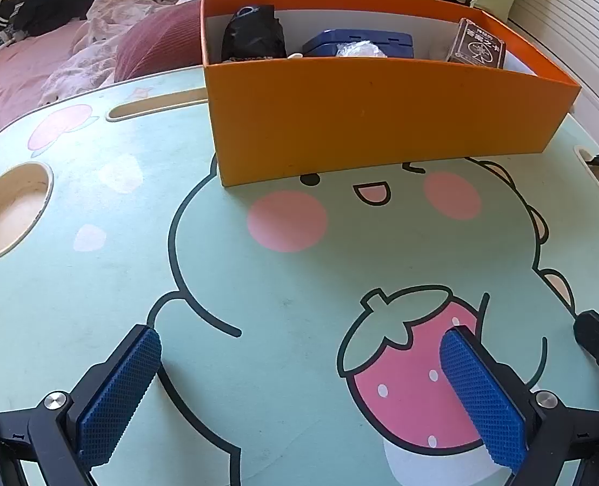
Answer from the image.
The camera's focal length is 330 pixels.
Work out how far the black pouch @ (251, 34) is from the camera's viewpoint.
I'd estimate 18 cm.
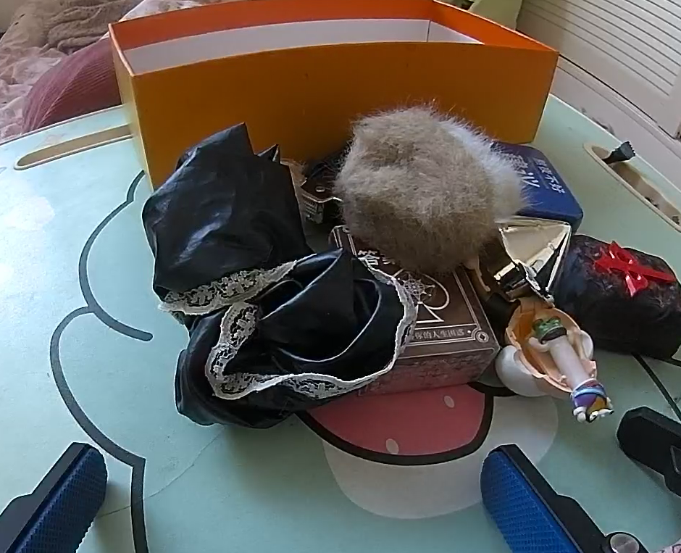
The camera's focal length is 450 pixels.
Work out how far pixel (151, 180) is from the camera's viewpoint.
I'd estimate 17 cm.
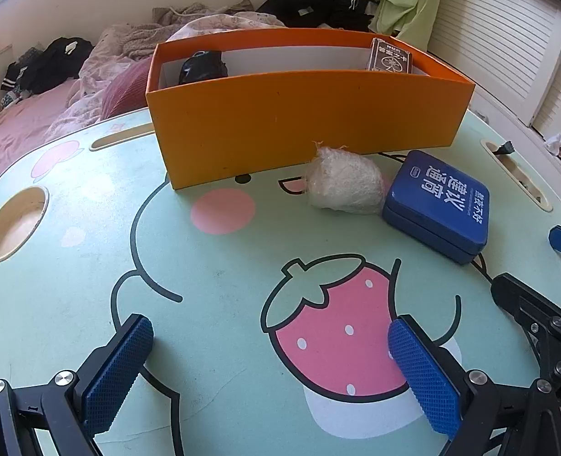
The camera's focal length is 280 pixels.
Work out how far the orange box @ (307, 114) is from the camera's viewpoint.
I'd estimate 16 cm.
